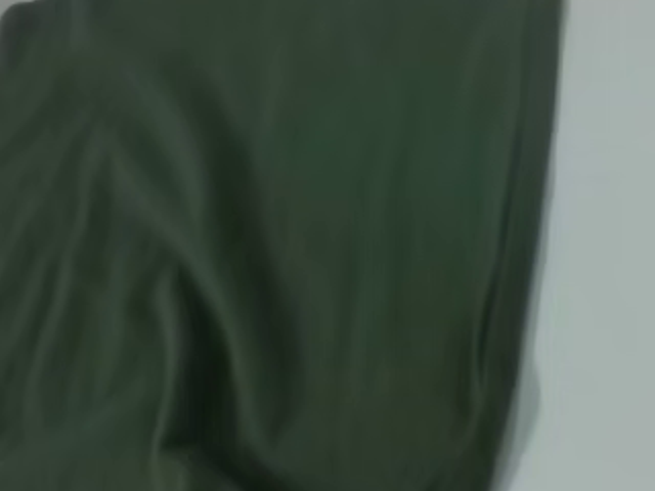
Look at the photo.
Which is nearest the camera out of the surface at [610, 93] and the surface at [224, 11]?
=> The surface at [610, 93] is the nearer one.
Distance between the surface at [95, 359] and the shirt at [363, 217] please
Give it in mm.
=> The distance is about 131 millimetres.
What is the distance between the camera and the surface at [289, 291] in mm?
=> Roughly 397 millimetres.
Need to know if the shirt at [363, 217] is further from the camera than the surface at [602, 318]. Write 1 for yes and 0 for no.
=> 1
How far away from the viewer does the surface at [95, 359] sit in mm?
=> Roughly 463 millimetres from the viewpoint.
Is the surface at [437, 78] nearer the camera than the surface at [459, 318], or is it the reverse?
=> Pretty sure it's the surface at [459, 318].
